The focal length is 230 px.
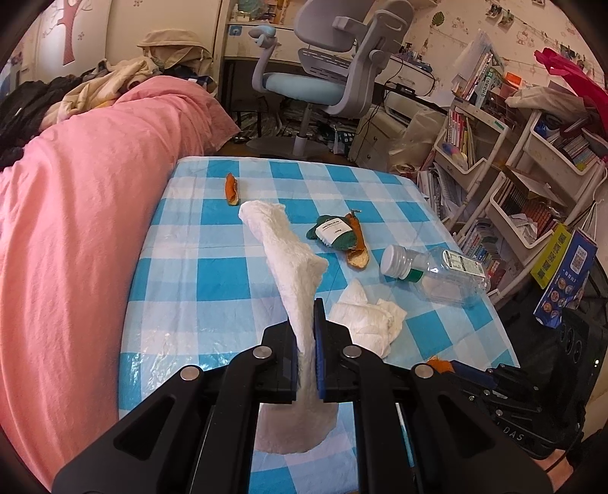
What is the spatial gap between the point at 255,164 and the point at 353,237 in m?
0.23

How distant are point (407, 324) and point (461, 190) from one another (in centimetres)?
90.2

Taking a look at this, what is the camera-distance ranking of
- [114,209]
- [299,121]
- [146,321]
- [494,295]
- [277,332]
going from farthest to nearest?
[299,121] > [494,295] > [114,209] > [146,321] > [277,332]

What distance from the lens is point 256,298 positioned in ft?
0.76

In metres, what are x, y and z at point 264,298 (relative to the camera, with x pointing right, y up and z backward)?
(-0.039, -0.052, -0.235)

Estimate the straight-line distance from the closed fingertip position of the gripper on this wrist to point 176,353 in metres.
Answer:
0.13

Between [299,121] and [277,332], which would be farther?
[299,121]

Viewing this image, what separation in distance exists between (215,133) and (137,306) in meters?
0.61

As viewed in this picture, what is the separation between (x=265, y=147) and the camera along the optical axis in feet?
3.27

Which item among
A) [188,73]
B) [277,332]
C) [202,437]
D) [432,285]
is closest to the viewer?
[202,437]

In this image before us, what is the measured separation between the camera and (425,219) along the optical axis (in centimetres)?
40.1

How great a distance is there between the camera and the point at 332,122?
145.1cm

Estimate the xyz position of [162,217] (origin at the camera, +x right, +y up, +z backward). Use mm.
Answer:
(-186, 41, -270)

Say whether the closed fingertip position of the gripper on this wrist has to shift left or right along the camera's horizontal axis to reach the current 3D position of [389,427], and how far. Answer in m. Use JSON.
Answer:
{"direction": "right", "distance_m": 0.021}

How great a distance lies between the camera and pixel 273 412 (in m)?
0.07

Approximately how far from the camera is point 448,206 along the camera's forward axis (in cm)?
87.8

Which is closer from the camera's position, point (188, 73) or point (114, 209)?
point (114, 209)

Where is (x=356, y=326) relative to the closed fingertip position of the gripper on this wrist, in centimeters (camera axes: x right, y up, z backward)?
(5.1, -4.0, -8.0)

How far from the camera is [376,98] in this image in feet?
3.89

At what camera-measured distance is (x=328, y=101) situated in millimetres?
613

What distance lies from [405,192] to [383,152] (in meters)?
0.79

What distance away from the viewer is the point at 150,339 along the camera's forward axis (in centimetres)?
17.1

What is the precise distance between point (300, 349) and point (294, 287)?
26mm

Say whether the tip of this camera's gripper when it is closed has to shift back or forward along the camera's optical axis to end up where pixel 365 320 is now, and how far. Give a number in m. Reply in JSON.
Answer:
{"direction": "forward", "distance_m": 0.083}

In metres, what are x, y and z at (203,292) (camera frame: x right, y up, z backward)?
(-0.101, -0.045, -0.222)

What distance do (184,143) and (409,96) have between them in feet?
3.68

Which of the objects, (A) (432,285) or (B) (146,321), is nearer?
(B) (146,321)
